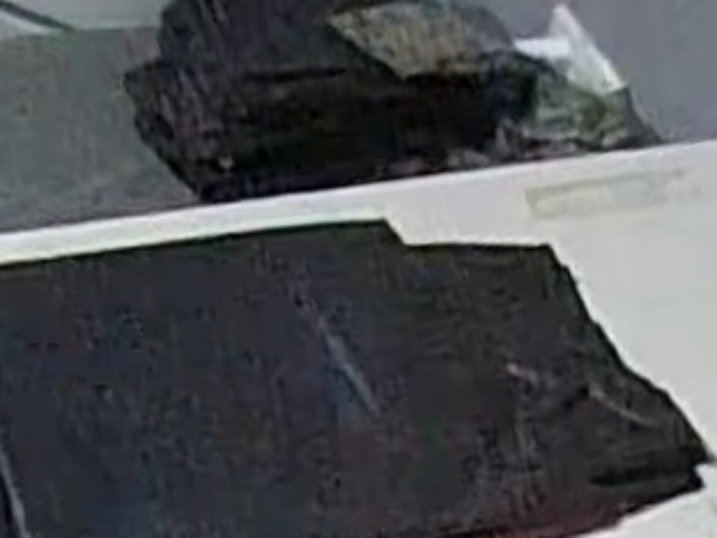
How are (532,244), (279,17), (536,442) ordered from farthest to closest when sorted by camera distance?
(279,17)
(532,244)
(536,442)

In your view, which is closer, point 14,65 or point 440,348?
point 440,348

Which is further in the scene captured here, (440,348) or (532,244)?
(532,244)

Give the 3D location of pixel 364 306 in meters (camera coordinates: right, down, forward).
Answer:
(0.002, 0.014, 0.592)

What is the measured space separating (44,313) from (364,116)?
0.71 meters

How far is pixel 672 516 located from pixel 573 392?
0.06 metres

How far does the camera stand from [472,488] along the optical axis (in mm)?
535

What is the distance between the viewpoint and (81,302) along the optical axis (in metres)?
0.58

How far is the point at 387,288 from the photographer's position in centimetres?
60.4

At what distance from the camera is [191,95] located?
4.169 feet

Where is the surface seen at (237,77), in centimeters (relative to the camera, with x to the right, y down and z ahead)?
(-9.4, -15.0, 125.0)

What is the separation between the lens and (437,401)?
1.838ft

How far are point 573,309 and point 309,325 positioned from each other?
0.10 meters

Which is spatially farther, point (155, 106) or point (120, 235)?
point (155, 106)

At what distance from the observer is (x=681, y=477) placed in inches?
21.98

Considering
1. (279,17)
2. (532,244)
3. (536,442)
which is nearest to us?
(536,442)

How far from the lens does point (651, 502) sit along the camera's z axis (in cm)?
55.0

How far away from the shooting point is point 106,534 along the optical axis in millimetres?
500

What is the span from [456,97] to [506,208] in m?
0.59

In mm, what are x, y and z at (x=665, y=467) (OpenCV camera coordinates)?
(105, 68, 560)

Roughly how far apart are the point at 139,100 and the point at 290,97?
0.422ft

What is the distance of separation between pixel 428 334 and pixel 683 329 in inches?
3.84

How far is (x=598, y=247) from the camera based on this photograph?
64.3 centimetres
